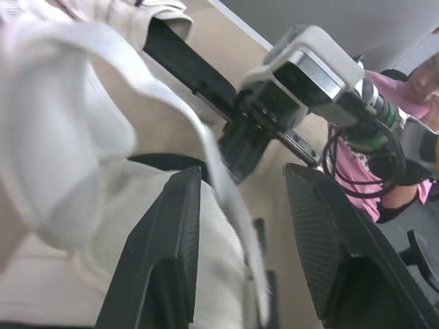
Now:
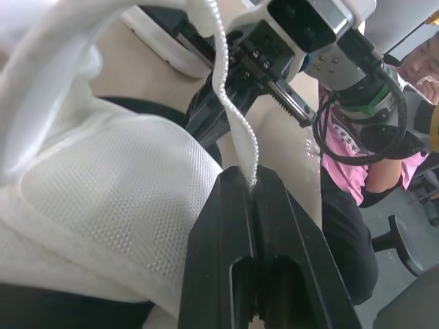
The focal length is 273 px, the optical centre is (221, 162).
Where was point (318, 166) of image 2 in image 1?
hidden
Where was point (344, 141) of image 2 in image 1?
[357, 158]
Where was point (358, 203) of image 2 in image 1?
[375, 220]
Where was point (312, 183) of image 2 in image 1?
hidden
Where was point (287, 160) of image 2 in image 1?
hidden
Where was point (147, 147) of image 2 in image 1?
hidden
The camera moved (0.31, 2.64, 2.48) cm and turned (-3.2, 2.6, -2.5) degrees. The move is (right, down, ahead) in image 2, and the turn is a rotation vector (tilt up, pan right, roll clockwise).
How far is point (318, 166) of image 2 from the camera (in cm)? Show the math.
Match in image 1: hidden, so can't triangulate
Depth by eye ≈ 36.6 cm
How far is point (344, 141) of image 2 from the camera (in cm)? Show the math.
Match in image 1: (357, 158)
Lens distortion: small
Corrected for the turn = (357, 158) rotated by (3.2, -2.6, 2.5) degrees = (342, 149)
Parallax in y = 149 − 141 = 8 px, too small to triangulate
Depth by eye ≈ 88.5 cm
